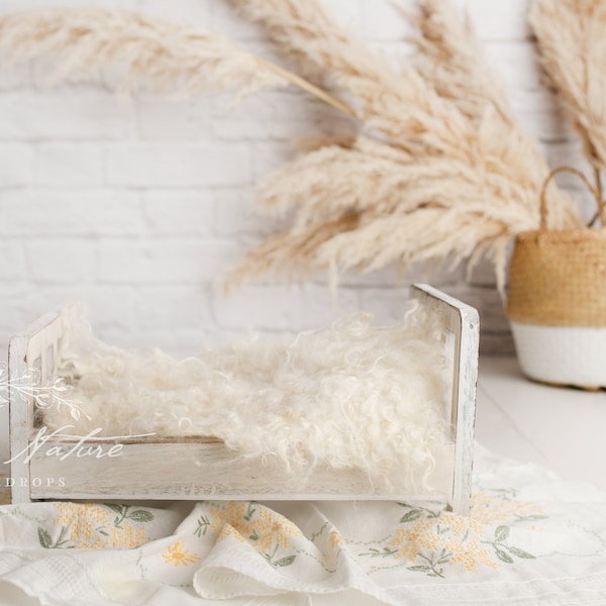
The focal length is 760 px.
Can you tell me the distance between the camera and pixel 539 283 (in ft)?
3.80

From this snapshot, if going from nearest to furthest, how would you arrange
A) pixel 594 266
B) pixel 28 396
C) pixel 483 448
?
pixel 28 396 → pixel 483 448 → pixel 594 266

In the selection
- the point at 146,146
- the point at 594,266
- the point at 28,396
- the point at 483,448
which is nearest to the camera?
the point at 28,396

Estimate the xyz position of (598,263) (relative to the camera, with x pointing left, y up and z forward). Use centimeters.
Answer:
(-44, 6, 112)

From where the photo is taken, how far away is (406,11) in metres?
1.31

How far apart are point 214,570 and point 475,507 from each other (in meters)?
0.28

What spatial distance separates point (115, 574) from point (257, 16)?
975 millimetres

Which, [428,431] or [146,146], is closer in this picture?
[428,431]

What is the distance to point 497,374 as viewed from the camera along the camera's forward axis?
4.18 feet

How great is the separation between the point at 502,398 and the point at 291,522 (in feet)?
1.94

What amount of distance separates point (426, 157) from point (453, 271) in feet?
0.82

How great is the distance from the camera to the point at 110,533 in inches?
24.3

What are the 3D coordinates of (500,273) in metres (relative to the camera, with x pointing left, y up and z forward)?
(-0.32, 0.05, 1.23)

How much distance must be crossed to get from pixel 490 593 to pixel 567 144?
100 cm

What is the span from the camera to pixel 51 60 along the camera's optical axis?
129 cm

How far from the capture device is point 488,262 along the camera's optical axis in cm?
138

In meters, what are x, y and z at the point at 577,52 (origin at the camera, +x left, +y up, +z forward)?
(-0.45, 0.41, 1.25)

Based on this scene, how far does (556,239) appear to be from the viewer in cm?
114

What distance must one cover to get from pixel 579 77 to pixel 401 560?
3.05ft

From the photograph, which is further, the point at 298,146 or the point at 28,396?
the point at 298,146

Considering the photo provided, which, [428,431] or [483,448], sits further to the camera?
[483,448]

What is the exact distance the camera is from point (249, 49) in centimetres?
131

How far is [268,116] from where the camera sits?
4.33ft
